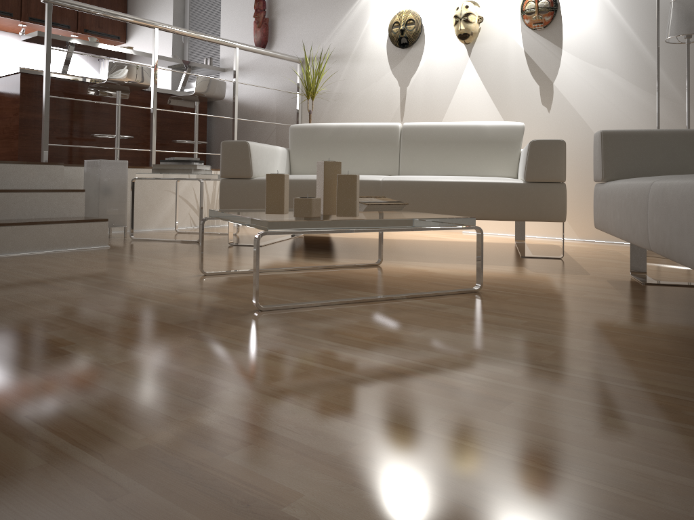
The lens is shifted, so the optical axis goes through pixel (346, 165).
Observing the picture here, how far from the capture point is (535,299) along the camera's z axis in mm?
1869

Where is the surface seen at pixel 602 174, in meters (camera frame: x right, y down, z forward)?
(0.97, 0.03, 2.25)

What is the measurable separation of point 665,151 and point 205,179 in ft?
9.21

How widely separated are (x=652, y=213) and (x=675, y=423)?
728mm

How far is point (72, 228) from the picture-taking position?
118 inches

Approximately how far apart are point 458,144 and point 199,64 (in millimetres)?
3294

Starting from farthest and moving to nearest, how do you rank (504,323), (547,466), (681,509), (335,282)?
(335,282) > (504,323) > (547,466) > (681,509)

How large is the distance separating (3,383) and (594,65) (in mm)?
3704

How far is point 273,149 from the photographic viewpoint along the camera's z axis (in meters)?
3.51

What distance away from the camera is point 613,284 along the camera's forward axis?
2170 millimetres

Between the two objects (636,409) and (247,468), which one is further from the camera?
(636,409)

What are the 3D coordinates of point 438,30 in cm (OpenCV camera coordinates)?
(70, -103, 457)

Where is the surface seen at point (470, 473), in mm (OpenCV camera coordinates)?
(154, 385, 741)

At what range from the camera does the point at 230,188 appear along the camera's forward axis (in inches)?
125

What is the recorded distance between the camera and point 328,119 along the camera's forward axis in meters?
5.24

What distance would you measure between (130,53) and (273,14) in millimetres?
1371

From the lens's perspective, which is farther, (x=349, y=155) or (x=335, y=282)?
(x=349, y=155)

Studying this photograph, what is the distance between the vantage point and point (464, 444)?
2.70 ft

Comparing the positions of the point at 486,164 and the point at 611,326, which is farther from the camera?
the point at 486,164

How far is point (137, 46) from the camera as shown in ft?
23.5

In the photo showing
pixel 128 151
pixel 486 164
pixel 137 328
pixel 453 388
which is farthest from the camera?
pixel 128 151

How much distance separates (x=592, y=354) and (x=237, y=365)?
0.75 m

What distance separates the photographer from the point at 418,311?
1668mm
